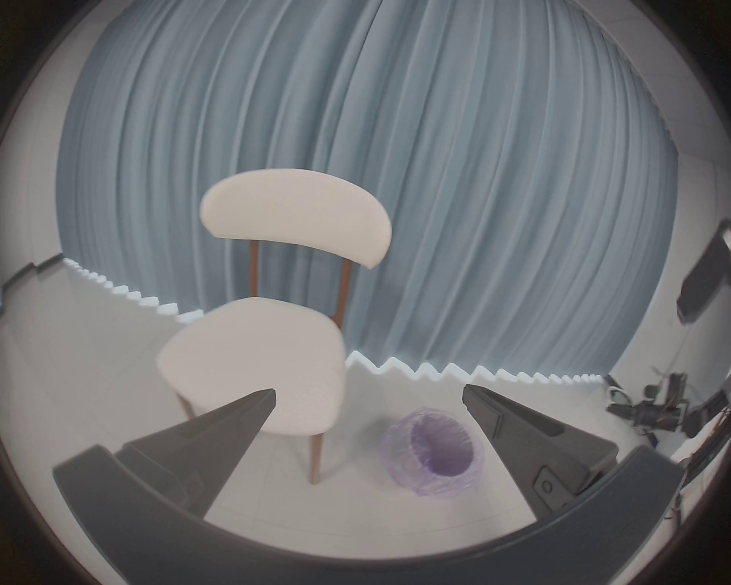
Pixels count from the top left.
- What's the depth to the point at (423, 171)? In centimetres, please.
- 60.9 centimetres
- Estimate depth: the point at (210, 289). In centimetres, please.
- 82.5 centimetres
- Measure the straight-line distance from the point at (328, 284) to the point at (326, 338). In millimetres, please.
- 338 millimetres
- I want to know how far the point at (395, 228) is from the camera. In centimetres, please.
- 73.8 centimetres
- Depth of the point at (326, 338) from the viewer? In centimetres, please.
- 48.8 centimetres
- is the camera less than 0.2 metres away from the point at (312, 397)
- no
